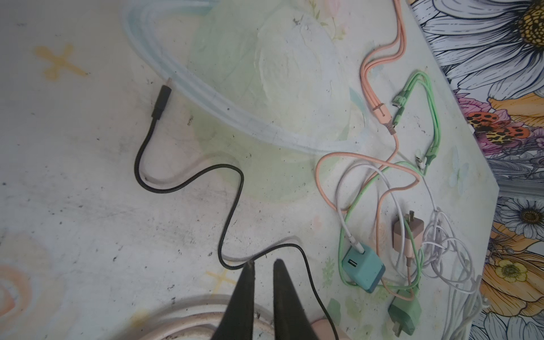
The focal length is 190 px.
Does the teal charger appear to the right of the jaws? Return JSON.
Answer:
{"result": true}
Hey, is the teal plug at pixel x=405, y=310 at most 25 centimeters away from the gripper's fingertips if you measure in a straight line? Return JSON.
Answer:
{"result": false}
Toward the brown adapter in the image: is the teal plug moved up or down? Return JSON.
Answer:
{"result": "up"}
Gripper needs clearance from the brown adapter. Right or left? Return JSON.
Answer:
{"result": "left"}
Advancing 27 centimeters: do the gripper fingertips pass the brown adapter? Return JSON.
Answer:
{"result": true}
